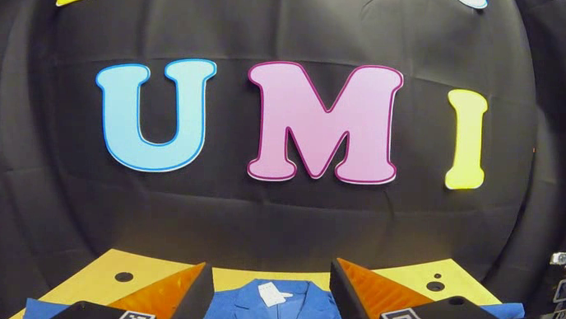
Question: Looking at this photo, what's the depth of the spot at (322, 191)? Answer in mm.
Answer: 615 millimeters

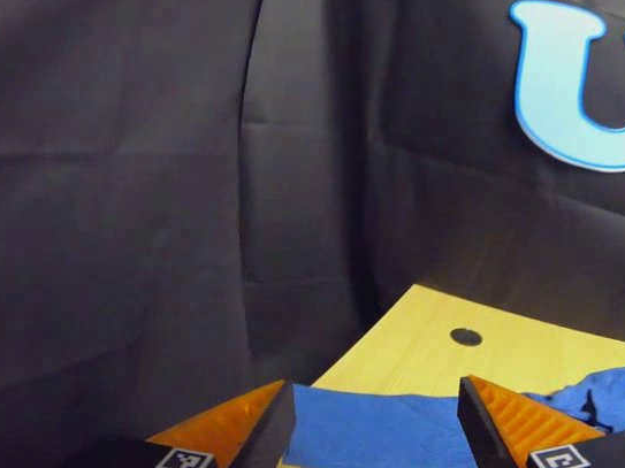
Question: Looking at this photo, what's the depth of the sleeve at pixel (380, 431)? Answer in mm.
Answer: 344 millimeters

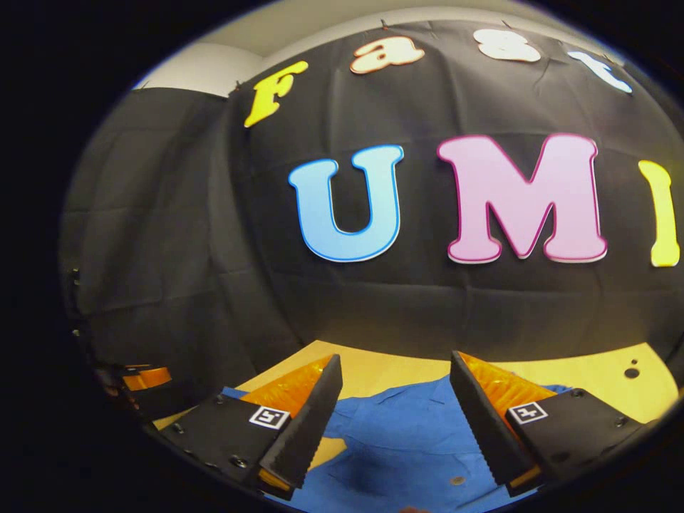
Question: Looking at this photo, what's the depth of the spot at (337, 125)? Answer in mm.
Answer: 566 millimeters

